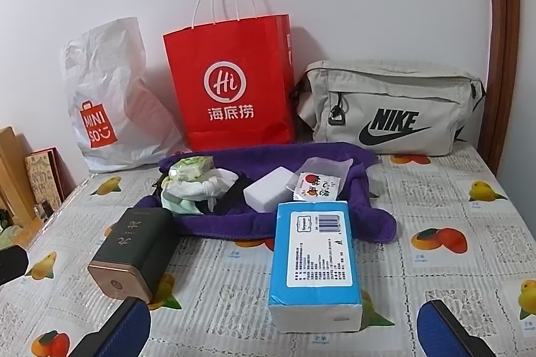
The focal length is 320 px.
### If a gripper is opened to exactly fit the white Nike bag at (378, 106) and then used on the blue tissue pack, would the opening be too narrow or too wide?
too wide

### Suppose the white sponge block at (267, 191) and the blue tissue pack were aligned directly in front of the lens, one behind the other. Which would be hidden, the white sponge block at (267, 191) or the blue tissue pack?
the white sponge block

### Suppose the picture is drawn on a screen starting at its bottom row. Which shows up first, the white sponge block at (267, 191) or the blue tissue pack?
the blue tissue pack

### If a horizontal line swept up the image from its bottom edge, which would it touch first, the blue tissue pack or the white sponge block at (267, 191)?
the blue tissue pack

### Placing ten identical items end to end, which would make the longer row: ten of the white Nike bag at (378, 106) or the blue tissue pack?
the white Nike bag

